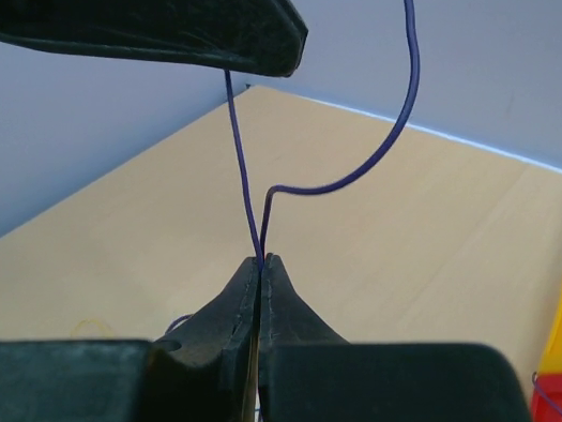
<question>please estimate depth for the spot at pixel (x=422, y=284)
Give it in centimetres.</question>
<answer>around 40.7 centimetres</answer>
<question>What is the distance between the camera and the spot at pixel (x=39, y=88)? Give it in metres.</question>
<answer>around 0.599 metres</answer>
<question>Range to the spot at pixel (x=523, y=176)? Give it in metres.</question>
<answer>around 0.492 metres</answer>
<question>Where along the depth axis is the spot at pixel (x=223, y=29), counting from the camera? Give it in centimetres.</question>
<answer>around 11.3 centimetres</answer>
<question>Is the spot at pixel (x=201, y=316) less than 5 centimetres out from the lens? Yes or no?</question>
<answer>no</answer>
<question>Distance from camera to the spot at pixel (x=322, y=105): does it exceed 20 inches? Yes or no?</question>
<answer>yes</answer>
